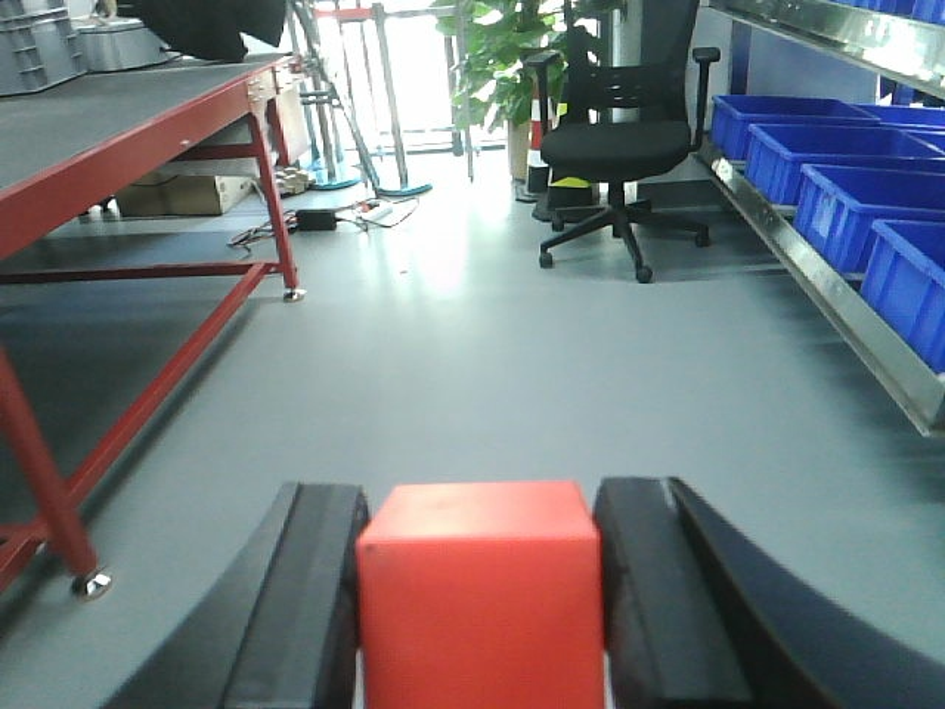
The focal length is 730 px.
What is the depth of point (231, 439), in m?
1.906
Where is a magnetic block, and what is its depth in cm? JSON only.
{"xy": [480, 572], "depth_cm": 9.2}
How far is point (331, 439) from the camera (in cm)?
185.6
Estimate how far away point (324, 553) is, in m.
0.091
